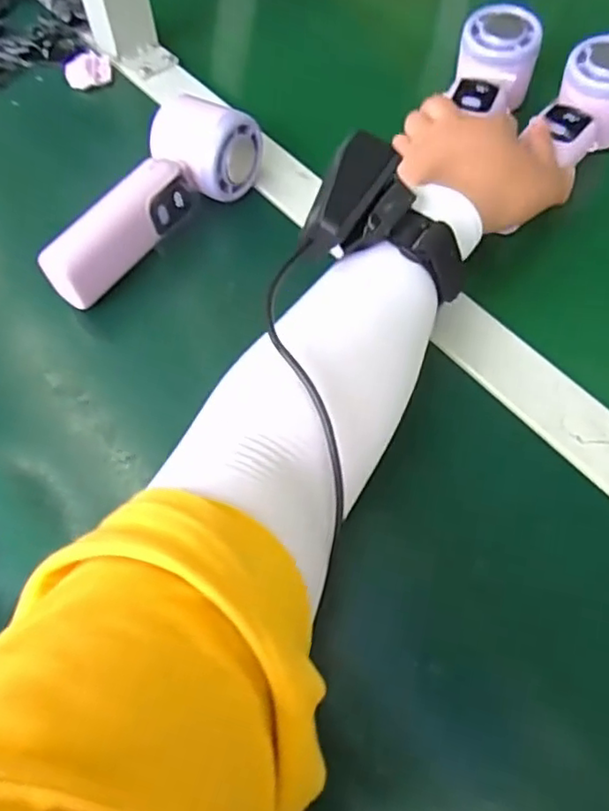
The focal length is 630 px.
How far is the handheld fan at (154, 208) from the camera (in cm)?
39.8
